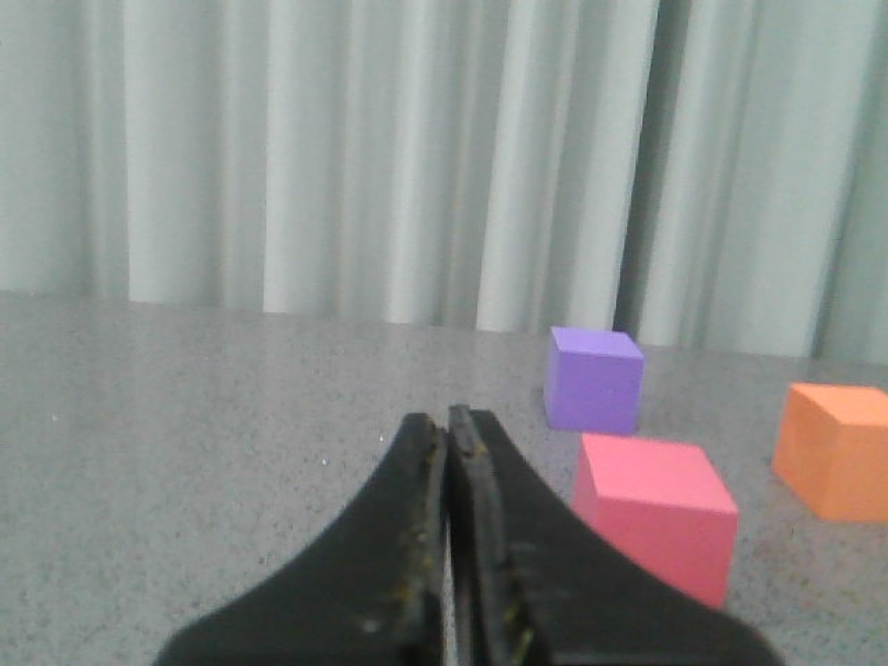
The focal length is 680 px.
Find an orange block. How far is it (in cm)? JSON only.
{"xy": [837, 450], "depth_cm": 39.9}
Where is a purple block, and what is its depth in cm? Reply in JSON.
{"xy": [594, 378], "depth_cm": 48.9}
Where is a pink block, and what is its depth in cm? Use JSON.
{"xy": [652, 511], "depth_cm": 29.4}
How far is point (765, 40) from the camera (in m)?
0.68
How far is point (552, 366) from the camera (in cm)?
51.0
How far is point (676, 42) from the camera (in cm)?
67.1
